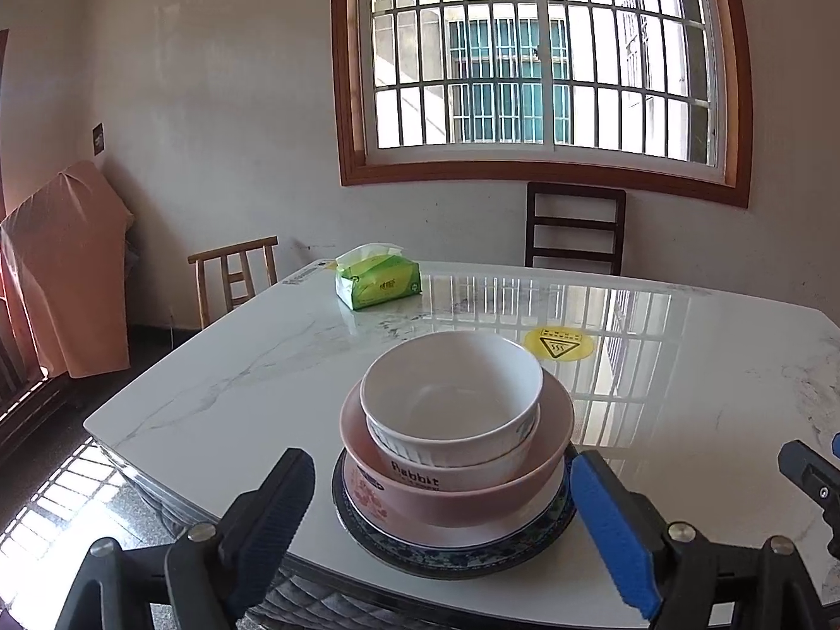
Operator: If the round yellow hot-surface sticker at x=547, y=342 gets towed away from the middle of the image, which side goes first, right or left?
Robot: right
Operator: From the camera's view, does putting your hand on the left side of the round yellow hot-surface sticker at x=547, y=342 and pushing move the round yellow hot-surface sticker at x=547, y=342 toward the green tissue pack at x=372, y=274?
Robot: no
